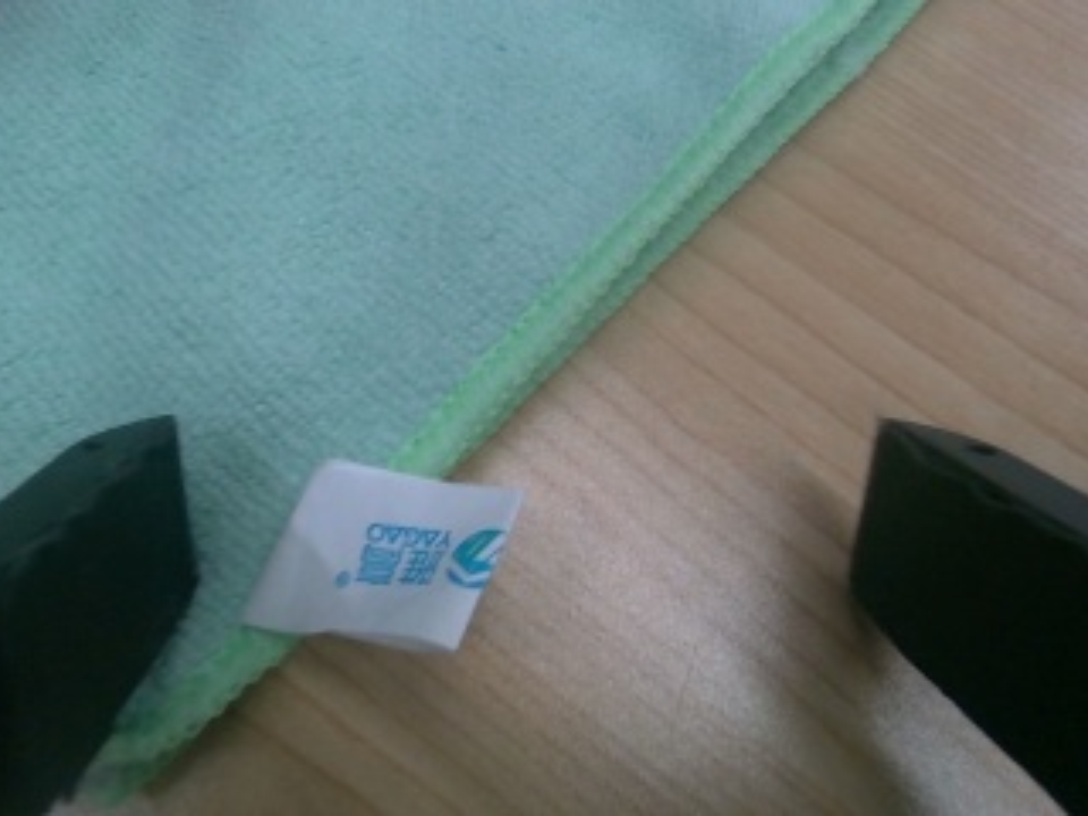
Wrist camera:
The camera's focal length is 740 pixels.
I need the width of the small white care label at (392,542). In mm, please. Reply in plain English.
For the small white care label at (392,542), the width is 28 mm.
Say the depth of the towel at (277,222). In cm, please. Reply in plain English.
The towel at (277,222) has a depth from the camera of 12.3 cm.
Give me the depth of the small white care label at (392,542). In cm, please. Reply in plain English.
From the lens, the small white care label at (392,542) is about 9.9 cm away.
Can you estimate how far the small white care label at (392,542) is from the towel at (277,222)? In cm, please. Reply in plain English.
The distance separating the towel at (277,222) and the small white care label at (392,542) is roughly 5.8 cm.
